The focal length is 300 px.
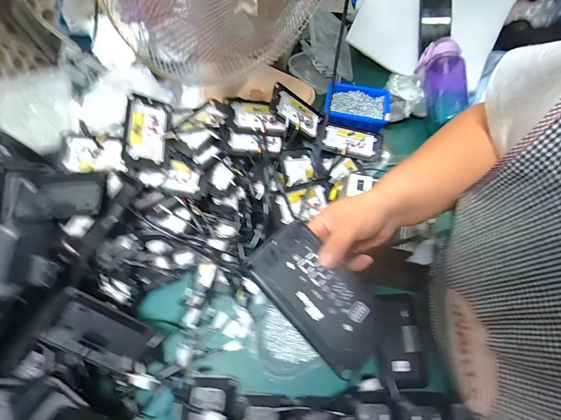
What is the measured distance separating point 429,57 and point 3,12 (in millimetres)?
998

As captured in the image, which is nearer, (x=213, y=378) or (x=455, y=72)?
(x=213, y=378)

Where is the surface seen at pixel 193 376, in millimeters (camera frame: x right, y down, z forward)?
(-157, 301, 546)

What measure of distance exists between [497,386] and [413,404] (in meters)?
0.290

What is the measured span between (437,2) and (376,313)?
0.808 m

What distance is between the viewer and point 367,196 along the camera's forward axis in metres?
0.352

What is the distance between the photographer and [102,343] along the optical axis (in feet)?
1.696

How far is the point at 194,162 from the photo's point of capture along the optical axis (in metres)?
0.616

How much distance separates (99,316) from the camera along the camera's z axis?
1.709ft

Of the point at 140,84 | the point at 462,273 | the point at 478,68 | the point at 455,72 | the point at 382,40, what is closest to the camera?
the point at 462,273

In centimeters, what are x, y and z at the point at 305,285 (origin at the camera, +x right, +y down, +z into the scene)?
(2.6, 7.9, 31.7)

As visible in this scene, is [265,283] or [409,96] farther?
[409,96]

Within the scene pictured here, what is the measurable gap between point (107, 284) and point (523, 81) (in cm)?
67.3

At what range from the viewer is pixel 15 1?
713 millimetres

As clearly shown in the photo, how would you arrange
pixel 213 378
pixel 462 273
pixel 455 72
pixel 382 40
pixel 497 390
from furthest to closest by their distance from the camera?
pixel 382 40 > pixel 455 72 > pixel 213 378 > pixel 462 273 > pixel 497 390

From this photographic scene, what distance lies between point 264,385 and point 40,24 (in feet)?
3.324

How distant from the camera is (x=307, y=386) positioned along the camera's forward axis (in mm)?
535

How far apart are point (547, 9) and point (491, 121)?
86.0 centimetres

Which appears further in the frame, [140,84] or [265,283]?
[140,84]

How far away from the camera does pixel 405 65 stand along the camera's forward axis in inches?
34.20

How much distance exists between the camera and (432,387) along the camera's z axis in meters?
0.536

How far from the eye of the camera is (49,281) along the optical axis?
1.681ft

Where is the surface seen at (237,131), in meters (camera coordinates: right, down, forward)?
(-0.090, -0.164, 0.631)
